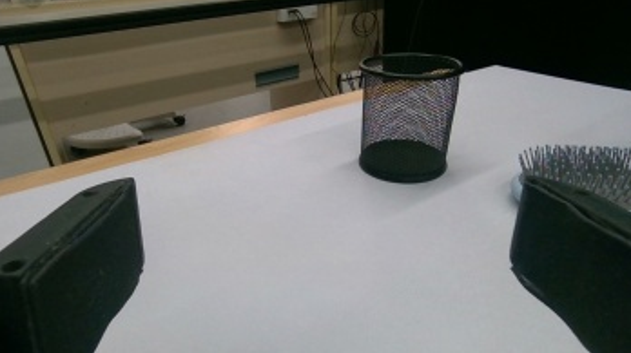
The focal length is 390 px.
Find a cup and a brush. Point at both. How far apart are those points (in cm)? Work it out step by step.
Cup: pixel (408, 80), depth ≈ 31.1 cm
Brush: pixel (621, 172), depth ≈ 30.6 cm
Difference across the image ≈ 18.1 cm
Depth difference = 31.1 - 30.6 = 0.5 cm
Distance = √(difference across the image² + depth difference²) = √(18.1² + 0.5²) = 18.1 cm
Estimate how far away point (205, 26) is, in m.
1.439
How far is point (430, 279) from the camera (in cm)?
24.8
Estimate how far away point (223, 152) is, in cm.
43.8
